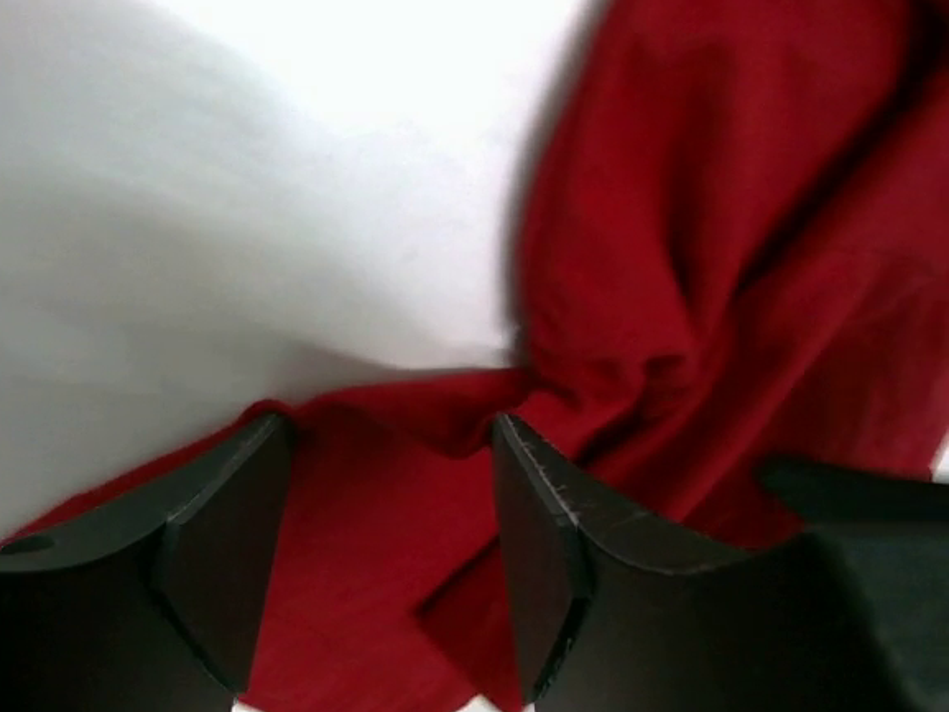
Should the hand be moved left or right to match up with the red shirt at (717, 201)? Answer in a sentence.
Relative to my fingers, the red shirt at (717, 201) is on my right.
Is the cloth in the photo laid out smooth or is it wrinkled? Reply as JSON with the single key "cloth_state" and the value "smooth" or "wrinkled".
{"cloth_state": "wrinkled"}
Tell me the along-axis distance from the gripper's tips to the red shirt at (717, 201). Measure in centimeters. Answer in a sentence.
The remaining forward travel before the fingers are even with the red shirt at (717, 201) is 3.9 centimeters.
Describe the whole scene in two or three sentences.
A wrinkled piece of deep red fabric lies on a plain whitish surface, running from the lower left to the upper right. Two dark gripper fingers reach in from the bottom of the picture, over the fabric. The view is close-up and somewhat blurry.
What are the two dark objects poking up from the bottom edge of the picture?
The gripper's fingers
